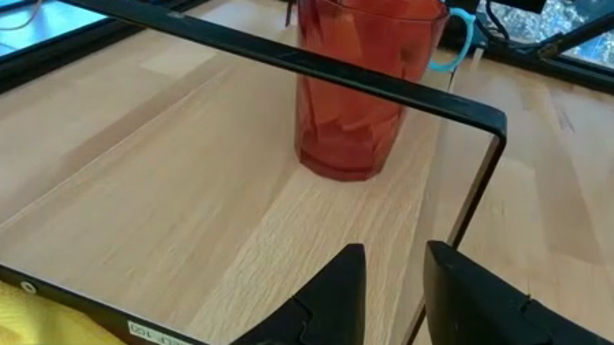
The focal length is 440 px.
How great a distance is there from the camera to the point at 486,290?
0.241 ft

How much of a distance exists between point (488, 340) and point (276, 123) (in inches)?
11.69

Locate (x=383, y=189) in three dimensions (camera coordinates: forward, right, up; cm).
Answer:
(29.9, 5.3, -1.2)

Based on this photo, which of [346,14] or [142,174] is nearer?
[346,14]

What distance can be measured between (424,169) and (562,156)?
233mm

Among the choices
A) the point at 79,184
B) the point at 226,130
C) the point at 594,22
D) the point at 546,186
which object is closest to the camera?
the point at 79,184

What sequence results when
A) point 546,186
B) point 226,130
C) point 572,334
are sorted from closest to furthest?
1. point 572,334
2. point 226,130
3. point 546,186

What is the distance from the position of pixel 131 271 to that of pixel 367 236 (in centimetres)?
12.7

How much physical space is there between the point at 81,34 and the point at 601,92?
2.332ft

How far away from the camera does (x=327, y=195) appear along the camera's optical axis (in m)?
0.285

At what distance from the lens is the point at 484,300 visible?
7.0 centimetres

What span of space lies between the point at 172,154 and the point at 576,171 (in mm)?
395

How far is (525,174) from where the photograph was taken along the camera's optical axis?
41.7cm

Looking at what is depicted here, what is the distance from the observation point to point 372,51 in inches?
9.53

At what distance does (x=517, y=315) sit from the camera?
2.51 inches

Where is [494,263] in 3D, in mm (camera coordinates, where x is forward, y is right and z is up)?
(309, 137, -66)

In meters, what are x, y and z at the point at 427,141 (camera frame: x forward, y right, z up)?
(0.364, 0.101, 0.026)

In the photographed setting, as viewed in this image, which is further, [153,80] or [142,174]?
[153,80]

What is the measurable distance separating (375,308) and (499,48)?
599mm

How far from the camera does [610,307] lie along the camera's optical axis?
290 mm

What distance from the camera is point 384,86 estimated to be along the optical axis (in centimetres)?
10.0

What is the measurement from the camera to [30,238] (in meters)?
0.226

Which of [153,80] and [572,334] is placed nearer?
[572,334]
